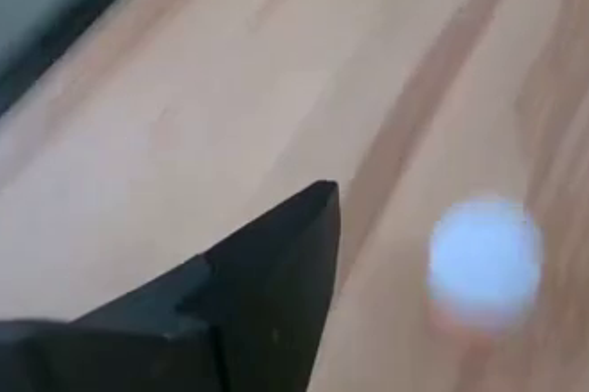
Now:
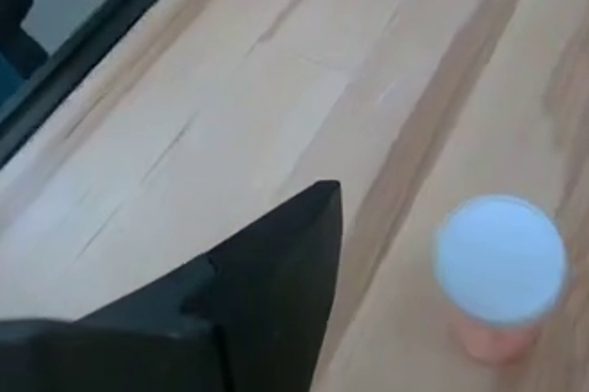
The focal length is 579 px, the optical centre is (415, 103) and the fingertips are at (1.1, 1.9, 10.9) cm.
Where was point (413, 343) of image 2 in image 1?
[397, 331]
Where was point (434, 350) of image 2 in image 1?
[414, 337]
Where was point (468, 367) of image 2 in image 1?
[449, 357]
